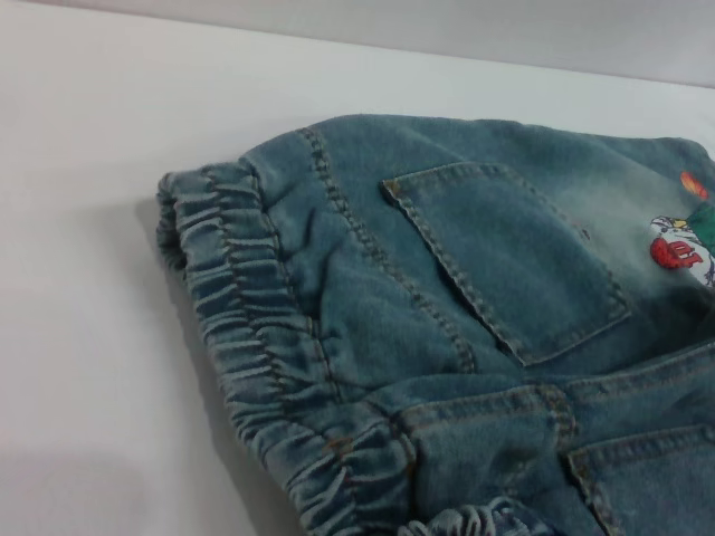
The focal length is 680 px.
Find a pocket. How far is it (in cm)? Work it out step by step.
Pixel: (522, 267)
Edge pixels: (449, 165), (578, 343)
Apparent size = √((578 − 449)² + (343 − 165)²) = 220 px
Real size ≈ 14.5 cm
Distance = focal length × real size / apparent size = 680 × 14.5 / 220 = 44.8 cm
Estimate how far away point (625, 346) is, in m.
0.437
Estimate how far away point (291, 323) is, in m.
0.327
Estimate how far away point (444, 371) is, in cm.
34.3
